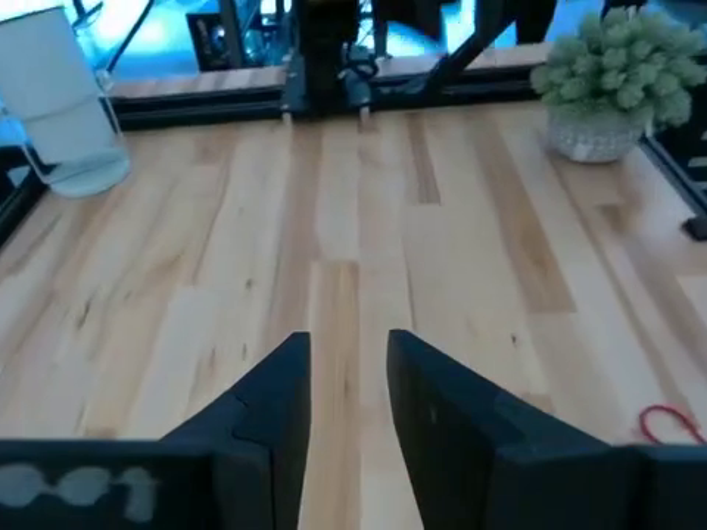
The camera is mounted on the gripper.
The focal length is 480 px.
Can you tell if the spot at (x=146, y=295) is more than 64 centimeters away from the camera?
no
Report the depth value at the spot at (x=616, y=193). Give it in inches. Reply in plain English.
In this image, the depth of the spot at (x=616, y=193) is roughly 20.2 inches.
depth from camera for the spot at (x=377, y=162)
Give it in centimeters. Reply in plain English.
In this image, the depth of the spot at (x=377, y=162) is roughly 57.9 centimeters.
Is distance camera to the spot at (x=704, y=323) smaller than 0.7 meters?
yes
